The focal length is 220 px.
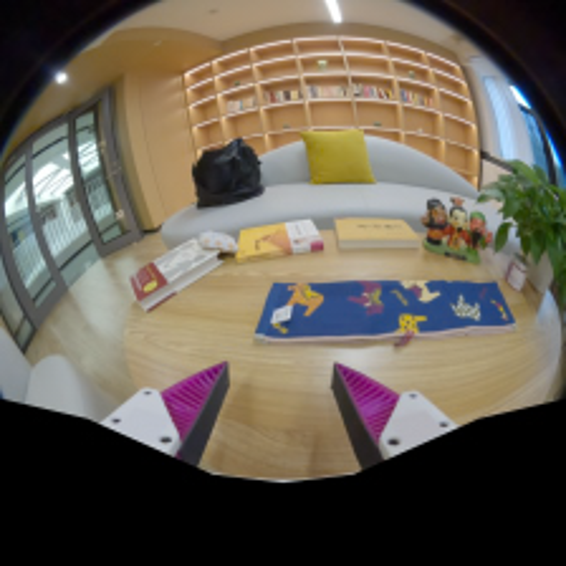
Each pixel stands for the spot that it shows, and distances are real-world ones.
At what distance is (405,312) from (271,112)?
3001mm

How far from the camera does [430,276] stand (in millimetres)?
376

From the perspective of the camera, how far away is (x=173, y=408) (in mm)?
87

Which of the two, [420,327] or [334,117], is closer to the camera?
[420,327]

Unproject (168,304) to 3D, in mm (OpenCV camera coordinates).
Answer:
(-240, 46, 414)

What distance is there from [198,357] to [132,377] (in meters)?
0.129

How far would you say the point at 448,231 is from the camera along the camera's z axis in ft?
1.376

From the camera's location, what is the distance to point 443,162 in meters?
1.922

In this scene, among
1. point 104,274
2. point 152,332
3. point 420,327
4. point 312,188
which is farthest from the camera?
point 104,274

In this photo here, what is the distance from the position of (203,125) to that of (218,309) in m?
3.170

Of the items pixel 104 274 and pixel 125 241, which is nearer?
pixel 104 274

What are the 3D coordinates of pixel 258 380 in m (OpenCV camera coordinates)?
(-0.031, 0.126, 0.265)

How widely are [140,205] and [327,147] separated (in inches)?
81.82

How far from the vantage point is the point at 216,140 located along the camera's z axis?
263.5cm

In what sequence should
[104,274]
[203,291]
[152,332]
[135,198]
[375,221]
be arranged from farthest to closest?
[135,198]
[104,274]
[375,221]
[203,291]
[152,332]

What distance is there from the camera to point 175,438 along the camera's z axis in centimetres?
6.1

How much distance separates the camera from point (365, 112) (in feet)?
6.452

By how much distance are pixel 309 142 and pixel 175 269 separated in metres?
1.154

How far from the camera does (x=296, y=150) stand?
1.238m

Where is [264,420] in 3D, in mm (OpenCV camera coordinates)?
(-22, 160, 218)

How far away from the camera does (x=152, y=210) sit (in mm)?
2097

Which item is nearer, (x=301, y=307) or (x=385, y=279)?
(x=301, y=307)

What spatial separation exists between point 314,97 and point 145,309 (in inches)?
114.61
